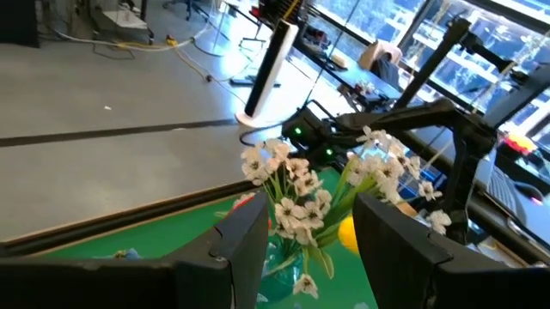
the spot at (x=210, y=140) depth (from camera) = 2.21 m.
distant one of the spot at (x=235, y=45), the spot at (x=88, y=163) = The spot at (x=235, y=45).
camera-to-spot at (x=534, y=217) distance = 1.08 m.
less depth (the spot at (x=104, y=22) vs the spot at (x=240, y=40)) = The spot at (x=104, y=22).
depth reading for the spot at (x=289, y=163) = 0.30 m.
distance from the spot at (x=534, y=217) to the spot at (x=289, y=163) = 1.29 m.
